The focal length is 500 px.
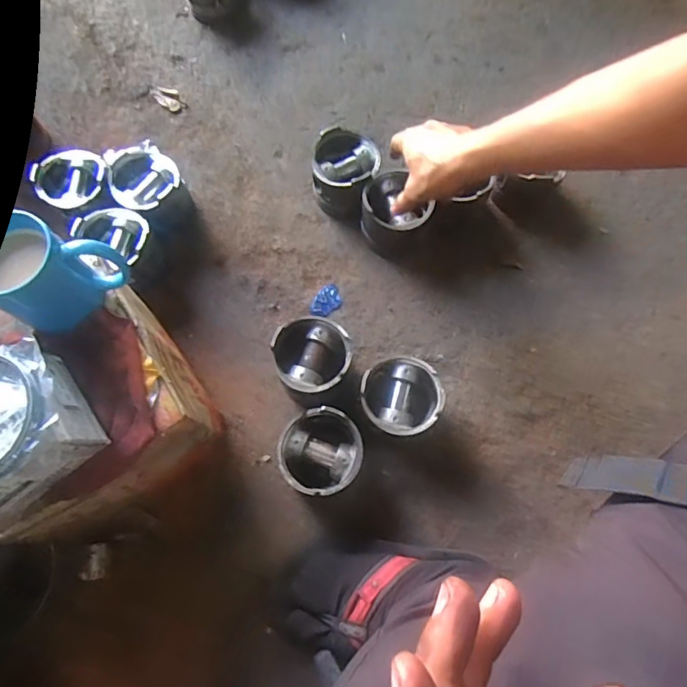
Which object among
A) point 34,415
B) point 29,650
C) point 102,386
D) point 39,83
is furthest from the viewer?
point 39,83

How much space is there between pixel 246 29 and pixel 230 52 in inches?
2.11

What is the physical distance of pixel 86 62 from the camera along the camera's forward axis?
0.84 metres

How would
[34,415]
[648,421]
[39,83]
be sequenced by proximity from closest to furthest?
1. [34,415]
2. [648,421]
3. [39,83]

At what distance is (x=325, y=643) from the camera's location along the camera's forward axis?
20.89 inches

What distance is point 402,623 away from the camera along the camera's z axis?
1.242 feet

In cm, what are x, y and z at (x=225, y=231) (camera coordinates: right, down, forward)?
(-17.4, -16.6, 73.9)

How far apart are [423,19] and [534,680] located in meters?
0.97

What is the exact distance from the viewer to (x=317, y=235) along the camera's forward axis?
73.4cm

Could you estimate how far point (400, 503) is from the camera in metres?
0.61

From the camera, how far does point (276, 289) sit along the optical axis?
70.3cm

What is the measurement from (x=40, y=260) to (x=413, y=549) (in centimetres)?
48.4

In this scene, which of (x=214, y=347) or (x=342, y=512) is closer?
(x=342, y=512)

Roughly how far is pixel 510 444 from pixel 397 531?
0.18m

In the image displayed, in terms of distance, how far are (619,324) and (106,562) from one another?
70.8cm

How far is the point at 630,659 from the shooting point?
21.7 cm

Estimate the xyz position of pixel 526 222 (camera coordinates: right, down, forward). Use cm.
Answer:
(27.0, -17.9, 73.4)

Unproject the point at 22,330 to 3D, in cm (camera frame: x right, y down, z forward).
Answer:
(-31.6, -1.2, 49.2)

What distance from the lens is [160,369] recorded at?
48.9cm

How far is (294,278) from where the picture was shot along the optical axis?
71.0 centimetres

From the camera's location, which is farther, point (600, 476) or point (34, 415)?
point (34, 415)

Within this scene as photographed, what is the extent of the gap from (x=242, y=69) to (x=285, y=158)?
188 mm

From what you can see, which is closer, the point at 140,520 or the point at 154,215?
the point at 140,520
